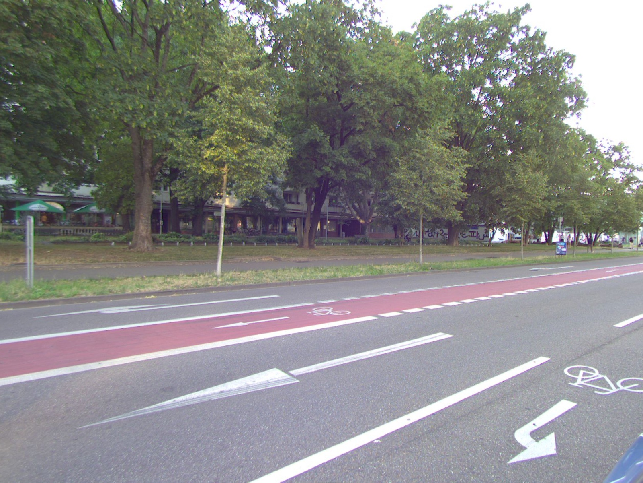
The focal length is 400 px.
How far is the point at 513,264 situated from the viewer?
2122cm

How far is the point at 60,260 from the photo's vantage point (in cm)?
1414

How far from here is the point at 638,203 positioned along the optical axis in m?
35.8

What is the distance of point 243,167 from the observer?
11.6 m

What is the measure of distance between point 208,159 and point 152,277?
3995 mm

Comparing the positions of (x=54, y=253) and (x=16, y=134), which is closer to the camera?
(x=16, y=134)

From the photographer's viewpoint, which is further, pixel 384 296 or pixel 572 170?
pixel 572 170

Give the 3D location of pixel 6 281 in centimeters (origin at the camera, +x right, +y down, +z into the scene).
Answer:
(-817, 99, 1061)

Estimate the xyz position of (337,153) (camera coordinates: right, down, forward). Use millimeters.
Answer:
(706, -3611, 17003)

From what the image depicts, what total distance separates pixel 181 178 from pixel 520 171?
21231 mm

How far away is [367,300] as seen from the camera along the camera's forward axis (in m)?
9.18

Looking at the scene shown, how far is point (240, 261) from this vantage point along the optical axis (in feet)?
57.9

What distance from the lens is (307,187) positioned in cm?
2181

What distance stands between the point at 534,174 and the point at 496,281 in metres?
15.3

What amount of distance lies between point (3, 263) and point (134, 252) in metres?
4.56

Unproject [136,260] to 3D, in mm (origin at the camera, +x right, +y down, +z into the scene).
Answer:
(-7071, 697, 15491)

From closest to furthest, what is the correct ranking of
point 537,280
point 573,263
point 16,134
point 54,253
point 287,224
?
point 16,134 < point 537,280 < point 54,253 < point 573,263 < point 287,224

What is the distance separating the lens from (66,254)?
50.2 feet

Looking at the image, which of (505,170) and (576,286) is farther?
(505,170)

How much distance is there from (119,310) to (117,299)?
5.50 feet

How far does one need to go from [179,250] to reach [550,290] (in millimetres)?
15124

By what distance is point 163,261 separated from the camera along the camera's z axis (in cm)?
1564

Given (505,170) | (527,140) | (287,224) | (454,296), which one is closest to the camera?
(454,296)
